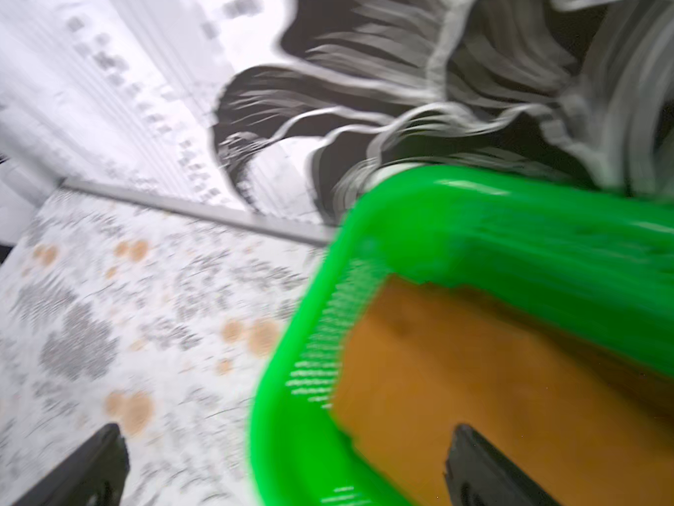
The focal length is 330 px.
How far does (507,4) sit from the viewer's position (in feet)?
0.597

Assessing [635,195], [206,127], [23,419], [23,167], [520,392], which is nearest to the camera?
[520,392]

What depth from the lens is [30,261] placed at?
0.548 meters

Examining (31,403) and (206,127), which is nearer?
(206,127)

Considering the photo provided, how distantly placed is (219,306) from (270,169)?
16.8 centimetres

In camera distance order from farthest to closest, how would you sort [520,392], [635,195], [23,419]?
1. [23,419]
2. [635,195]
3. [520,392]

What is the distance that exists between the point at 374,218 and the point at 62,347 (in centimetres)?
48.5

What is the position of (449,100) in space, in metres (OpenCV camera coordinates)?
(0.073, -0.095, 0.238)

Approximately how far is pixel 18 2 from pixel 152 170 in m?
0.232

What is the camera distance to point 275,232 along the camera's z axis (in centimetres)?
43.8

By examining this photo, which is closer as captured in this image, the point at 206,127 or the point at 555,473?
the point at 555,473

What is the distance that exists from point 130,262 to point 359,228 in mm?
388

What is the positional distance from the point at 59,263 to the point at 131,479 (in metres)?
0.393

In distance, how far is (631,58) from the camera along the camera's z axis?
0.189 meters

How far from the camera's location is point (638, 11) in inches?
6.80

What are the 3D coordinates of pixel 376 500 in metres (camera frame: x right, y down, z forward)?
(0.026, 0.165, 0.247)

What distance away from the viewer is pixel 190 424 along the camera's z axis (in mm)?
341

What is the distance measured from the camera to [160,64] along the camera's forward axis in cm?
29.0

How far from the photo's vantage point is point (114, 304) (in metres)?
0.444

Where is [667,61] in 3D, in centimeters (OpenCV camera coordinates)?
(15.5, -8.6, 18.7)

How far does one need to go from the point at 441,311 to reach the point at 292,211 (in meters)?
0.255

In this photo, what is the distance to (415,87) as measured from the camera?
0.774 ft

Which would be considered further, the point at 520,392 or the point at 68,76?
the point at 68,76
